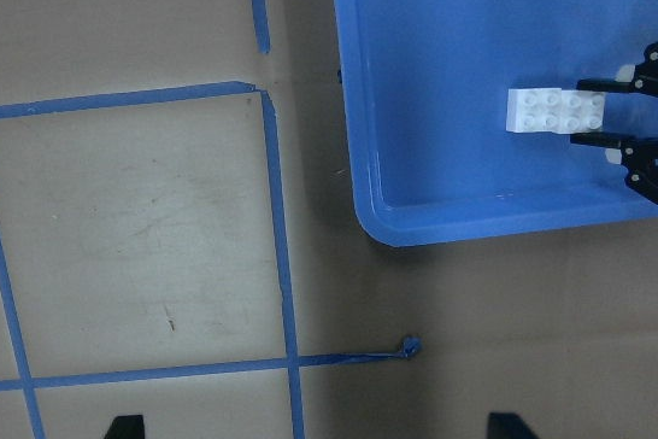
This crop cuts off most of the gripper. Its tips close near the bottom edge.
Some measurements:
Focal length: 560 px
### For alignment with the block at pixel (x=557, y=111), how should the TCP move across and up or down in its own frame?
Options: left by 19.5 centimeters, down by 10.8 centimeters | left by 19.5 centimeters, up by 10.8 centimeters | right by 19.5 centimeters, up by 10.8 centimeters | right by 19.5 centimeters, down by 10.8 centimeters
right by 19.5 centimeters, up by 10.8 centimeters

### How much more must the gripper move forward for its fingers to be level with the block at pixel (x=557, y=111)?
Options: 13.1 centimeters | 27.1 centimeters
27.1 centimeters

